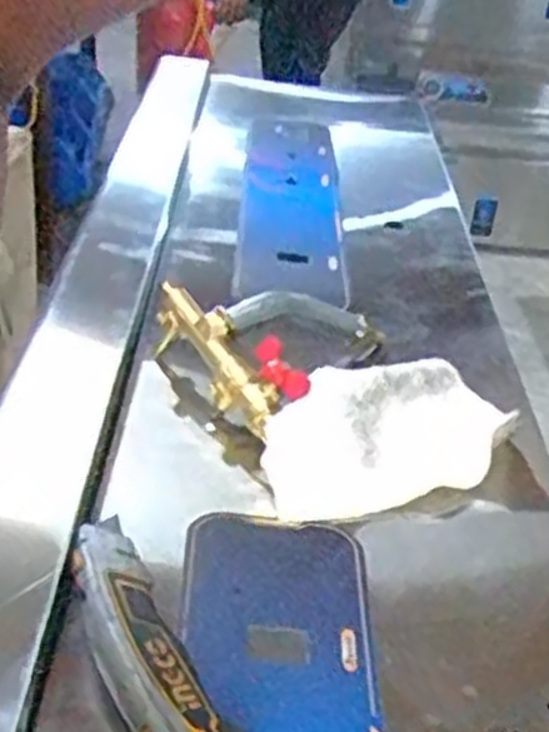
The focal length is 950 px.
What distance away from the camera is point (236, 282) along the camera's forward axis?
2.675 ft

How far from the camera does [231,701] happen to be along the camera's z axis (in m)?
0.419

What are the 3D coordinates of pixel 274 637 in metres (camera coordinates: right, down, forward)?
(0.000, 0.136, 0.463)

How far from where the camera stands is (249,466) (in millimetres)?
602

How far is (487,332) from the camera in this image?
75.1 centimetres

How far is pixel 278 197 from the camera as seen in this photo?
981 millimetres

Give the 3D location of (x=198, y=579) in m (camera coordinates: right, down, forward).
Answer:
(-0.039, 0.111, 0.482)

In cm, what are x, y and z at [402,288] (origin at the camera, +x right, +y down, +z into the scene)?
(10.9, -6.3, 82.1)

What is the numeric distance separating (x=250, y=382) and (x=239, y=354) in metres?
0.029

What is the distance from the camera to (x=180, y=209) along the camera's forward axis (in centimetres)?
90.4

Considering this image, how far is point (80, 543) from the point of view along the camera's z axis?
18.55 inches

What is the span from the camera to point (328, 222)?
926 millimetres

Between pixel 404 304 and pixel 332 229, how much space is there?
148 millimetres

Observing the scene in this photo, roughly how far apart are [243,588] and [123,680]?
10.7cm

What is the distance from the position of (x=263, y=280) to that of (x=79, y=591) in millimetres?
421

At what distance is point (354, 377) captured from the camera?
0.617 metres

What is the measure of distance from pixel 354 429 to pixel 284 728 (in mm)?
218
